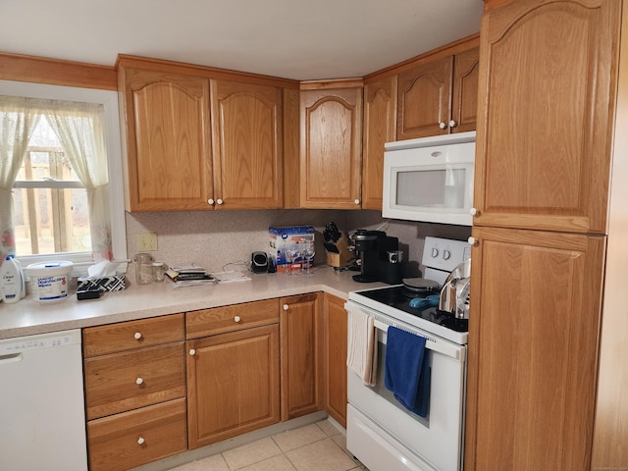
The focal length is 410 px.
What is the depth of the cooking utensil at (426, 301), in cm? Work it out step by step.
Edges: (409, 304), (439, 299)
Actual span ≈ 14.1 cm
Span in the image = √((439 - 409)² + (304 - 299)²) = 30 px
Distance = focal length × actual span / span in the image = 410 × 14.1 / 30 = 192.7 cm
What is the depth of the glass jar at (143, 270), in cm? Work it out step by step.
Edges: (143, 252), (143, 284)
Actual span ≈ 19.3 cm
Span in the image = 284 - 252 = 32 px
Distance = focal length × actual span / span in the image = 410 × 19.3 / 32 = 247.3 cm
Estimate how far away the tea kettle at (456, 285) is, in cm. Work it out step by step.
Edges: (467, 258), (464, 319)
Actual span ≈ 25.2 cm
Span in the image = √((467 - 464)² + (319 - 258)²) = 61 px
Distance = focal length × actual span / span in the image = 410 × 25.2 / 61 = 169.4 cm
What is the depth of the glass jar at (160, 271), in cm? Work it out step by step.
Edges: (159, 261), (159, 281)
Actual span ≈ 12.1 cm
Span in the image = 281 - 261 = 20 px
Distance = focal length × actual span / span in the image = 410 × 12.1 / 20 = 248.1 cm
